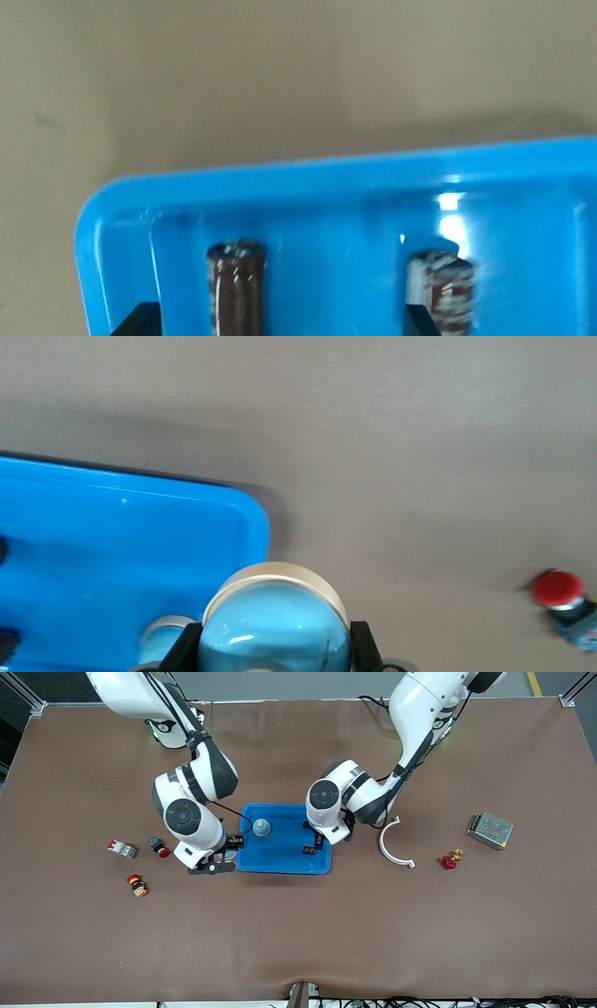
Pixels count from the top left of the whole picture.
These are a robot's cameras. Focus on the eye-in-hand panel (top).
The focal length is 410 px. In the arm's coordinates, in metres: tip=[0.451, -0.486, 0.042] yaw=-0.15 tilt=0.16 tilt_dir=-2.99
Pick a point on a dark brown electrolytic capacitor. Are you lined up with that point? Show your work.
Dark brown electrolytic capacitor: at (238, 310)
Spot straight below the gripper: (302, 279)
Error right in the image ≈ -0.026 m
Error up in the image ≈ -0.006 m
Image right, in the arm's axes = (cos(yaw), sin(yaw)) = (cos(-0.15), sin(-0.15)) = (0.989, -0.149)
Image up, in the arm's axes = (-sin(yaw), cos(yaw)) = (0.149, 0.989)
Move = error right × image right + error up × image up = -0.026 × (0.989, -0.149) + (-0.006) × (0.149, 0.989) = (-0.027, -0.002) m
New position = tip + move = (0.451, -0.486) + (-0.027, -0.002) = (0.424, -0.488) m
Length of the move = √((-0.027)² + (-0.002)²) = 0.027 m
Lined up (within 0.02 m)? 0.027 ≥ 0.02, so no
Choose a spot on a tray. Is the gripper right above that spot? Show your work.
Tray: at (337, 188)
Spot straight below the gripper: (302, 279)
Error right in the image ≈ 0.021 m
Error up in the image ≈ 0.054 m
Image right, in the arm's axes = (cos(yaw), sin(yaw)) = (cos(-0.15), sin(-0.15)) = (0.989, -0.149)
Image up, in the arm's axes = (-sin(yaw), cos(yaw)) = (0.149, 0.989)
Move = error right × image right + error up × image up = 0.021 × (0.989, -0.149) + 0.054 × (0.149, 0.989) = (0.029, 0.050) m
New position = tip + move = (0.451, -0.486) + (0.029, 0.050) = (0.480, -0.436) m
Length of the move = √(0.029² + 0.050²) = 0.058 m
Lined up (within 0.02 m)? 0.058 ≥ 0.02, so no
